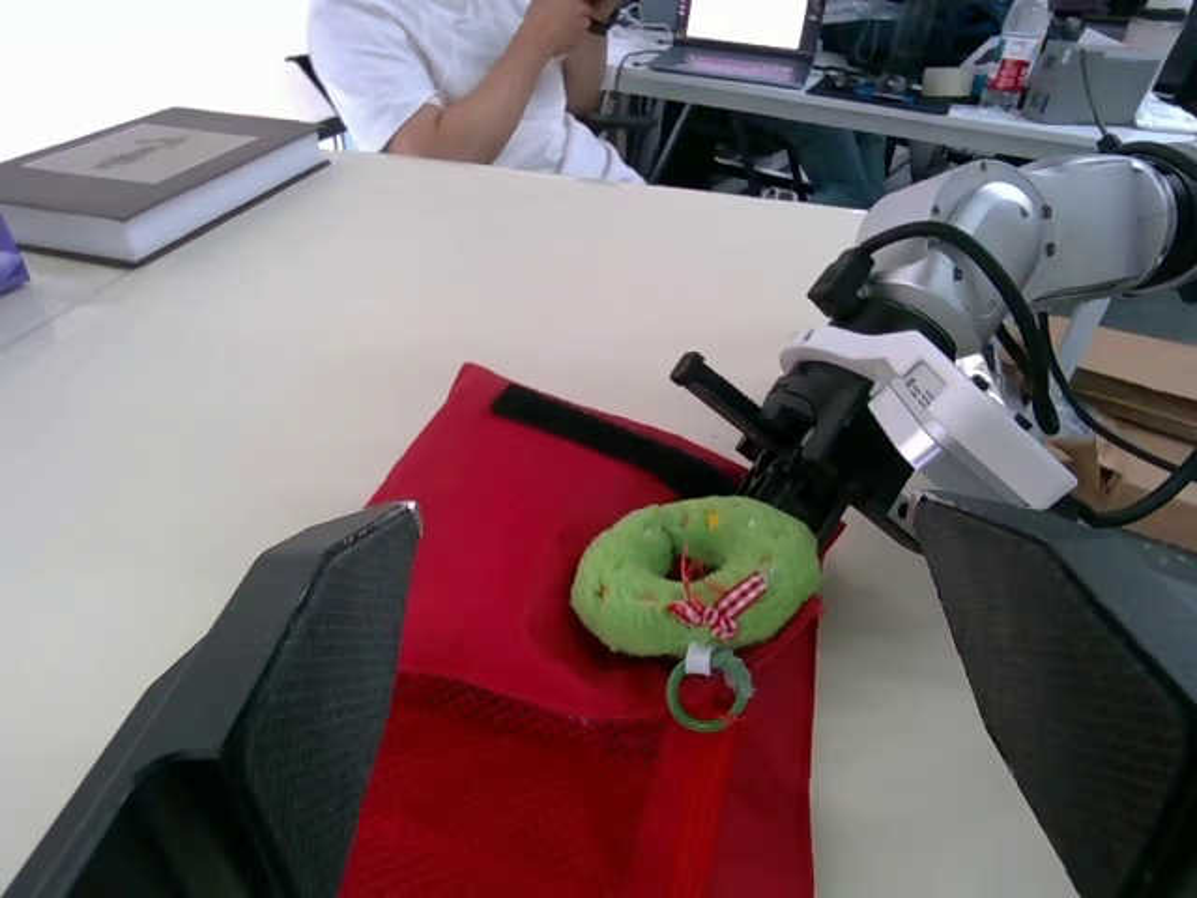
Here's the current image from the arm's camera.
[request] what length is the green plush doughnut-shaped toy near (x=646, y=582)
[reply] 7.2 cm, roughly.
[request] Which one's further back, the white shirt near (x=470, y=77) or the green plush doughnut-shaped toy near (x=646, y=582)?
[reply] Farther: the white shirt
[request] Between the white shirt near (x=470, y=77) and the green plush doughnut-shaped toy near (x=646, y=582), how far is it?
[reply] Looks like 104.2 cm.
